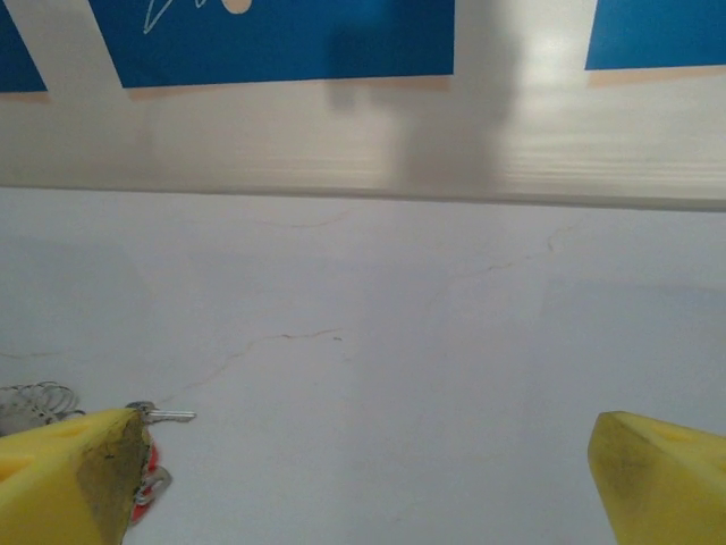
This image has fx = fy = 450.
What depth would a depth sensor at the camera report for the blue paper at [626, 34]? 39.9 cm
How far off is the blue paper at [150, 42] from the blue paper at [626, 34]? 50.6 cm
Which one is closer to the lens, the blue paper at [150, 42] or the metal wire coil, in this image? the metal wire coil
